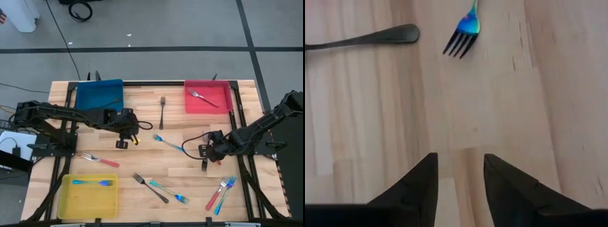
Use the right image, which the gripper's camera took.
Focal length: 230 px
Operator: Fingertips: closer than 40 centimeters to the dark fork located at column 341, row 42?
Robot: yep
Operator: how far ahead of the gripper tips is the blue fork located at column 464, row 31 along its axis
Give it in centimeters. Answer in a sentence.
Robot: The along-axis distance from the fingertips to the blue fork located at column 464, row 31 works out to 14.5 centimeters.
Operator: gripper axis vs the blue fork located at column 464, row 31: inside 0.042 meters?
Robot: nope
